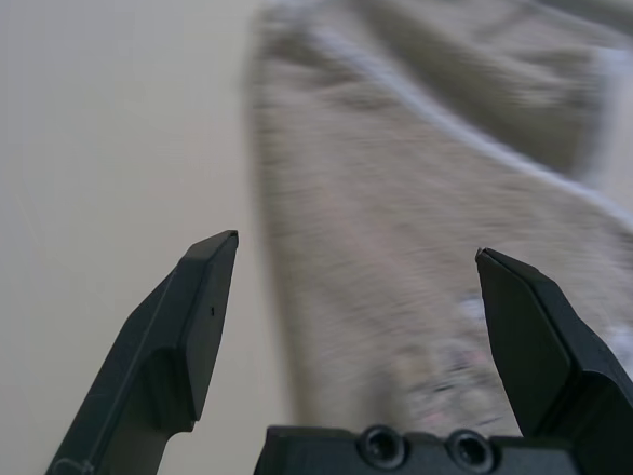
(1) Tell me how far it is between pixel (623, 440) and the spot located at (430, 219). (in cm) Tell me briefly.
Solution: Just about 17.5 centimetres.
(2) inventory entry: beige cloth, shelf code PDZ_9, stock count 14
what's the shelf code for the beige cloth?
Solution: PDZ_9
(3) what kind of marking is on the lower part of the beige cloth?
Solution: a blurry patch of pale, mixed colours
(4) Work out how far the spot located at (430, 219) is from the camera's viewpoint. (in cm) Tell me briefly.
Solution: That's 24.1 centimetres.
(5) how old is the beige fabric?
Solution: can't tell from the photo
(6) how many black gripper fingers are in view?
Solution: there are two black gripper fingers.
